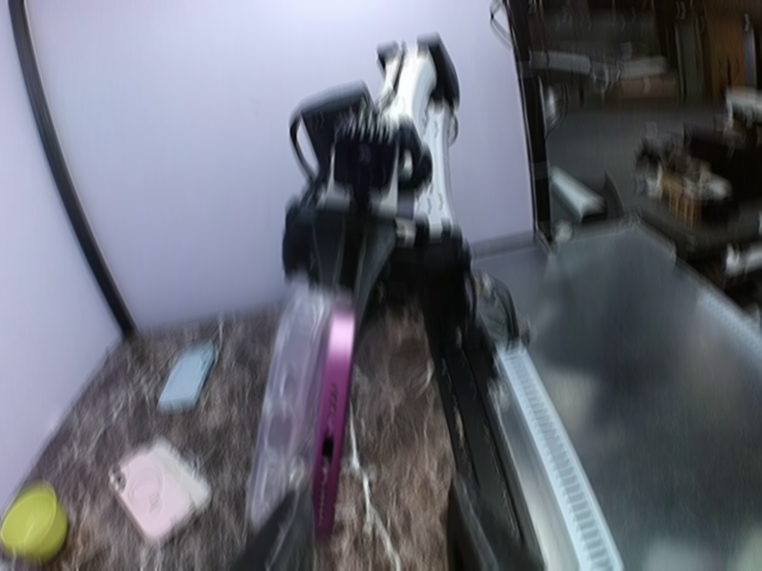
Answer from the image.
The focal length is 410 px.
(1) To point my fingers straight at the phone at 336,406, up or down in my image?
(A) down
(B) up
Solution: B
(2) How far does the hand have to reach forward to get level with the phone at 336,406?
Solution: 1.5 cm.
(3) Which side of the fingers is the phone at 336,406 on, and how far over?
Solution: 1.1 cm to the left.
